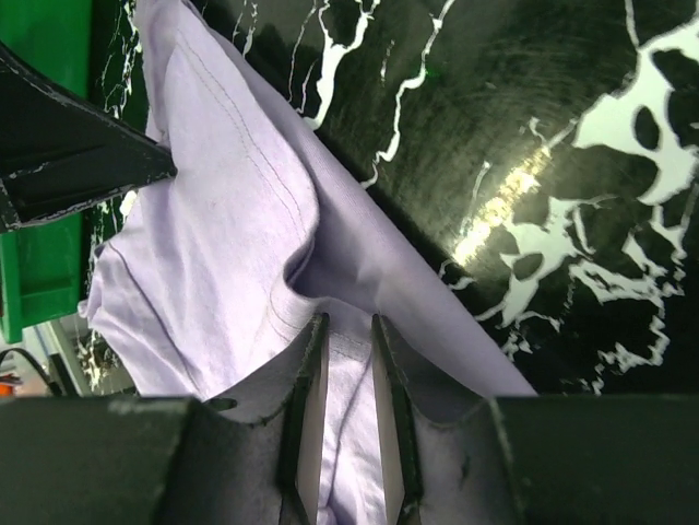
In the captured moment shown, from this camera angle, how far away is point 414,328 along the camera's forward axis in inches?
5.54

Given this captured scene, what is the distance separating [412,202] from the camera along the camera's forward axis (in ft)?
0.465

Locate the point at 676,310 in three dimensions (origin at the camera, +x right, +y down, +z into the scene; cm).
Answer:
(7.5, 1.0, 9.8)

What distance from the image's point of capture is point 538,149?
113mm

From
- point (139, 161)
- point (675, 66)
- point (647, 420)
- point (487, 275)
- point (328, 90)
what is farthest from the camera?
point (139, 161)

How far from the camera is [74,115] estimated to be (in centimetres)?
18.6

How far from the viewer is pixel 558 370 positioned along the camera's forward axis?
0.119 m

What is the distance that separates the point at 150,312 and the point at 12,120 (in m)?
0.129

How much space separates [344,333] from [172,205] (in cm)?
13.5

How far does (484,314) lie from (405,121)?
66 mm

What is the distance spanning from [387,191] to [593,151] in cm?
6.5

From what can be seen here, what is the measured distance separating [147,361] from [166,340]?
2.9cm

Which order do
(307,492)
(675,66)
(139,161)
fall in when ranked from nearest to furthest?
1. (307,492)
2. (675,66)
3. (139,161)

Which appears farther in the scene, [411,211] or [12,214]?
[12,214]

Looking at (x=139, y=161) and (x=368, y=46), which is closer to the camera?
(x=368, y=46)

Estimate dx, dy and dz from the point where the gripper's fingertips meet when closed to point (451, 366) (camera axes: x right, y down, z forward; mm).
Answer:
(32, 12, -15)

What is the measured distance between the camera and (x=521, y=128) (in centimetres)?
11.5

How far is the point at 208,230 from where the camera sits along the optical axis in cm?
20.9

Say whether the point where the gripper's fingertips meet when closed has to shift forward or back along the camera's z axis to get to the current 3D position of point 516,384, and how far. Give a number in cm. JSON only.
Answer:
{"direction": "back", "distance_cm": 2.7}

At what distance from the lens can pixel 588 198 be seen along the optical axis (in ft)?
0.350

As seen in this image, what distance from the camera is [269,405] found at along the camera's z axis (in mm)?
73

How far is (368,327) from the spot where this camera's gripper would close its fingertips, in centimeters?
0.8

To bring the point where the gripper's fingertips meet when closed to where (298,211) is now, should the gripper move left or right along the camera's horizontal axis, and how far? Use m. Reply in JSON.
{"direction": "left", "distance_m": 0.019}

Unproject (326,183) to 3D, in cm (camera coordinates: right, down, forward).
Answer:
(-1.0, -3.0, 15.4)

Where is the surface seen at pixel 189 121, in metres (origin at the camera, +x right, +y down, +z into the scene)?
(-0.078, -0.069, 0.201)

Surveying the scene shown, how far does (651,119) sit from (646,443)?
0.297 ft
